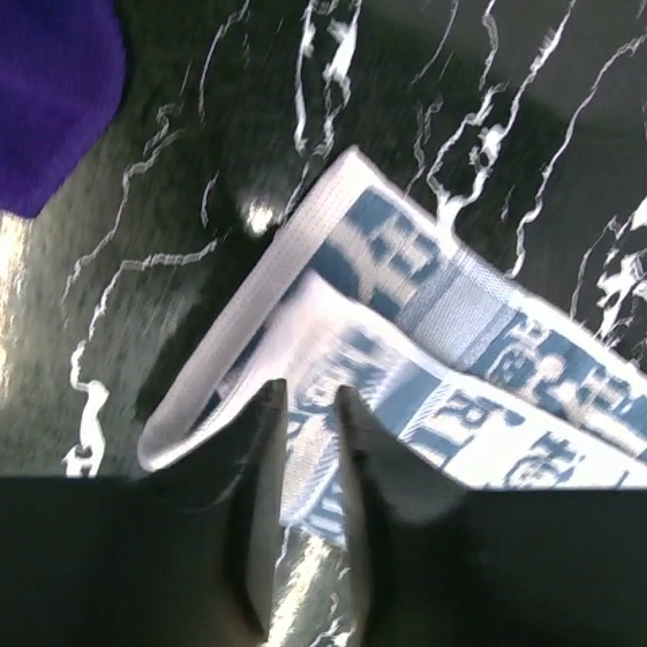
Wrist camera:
Measured along the approach axis, the fingertips are short of the purple cloth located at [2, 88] by 0.055 metres.
Relative to the end effector, the purple cloth falls on the left.
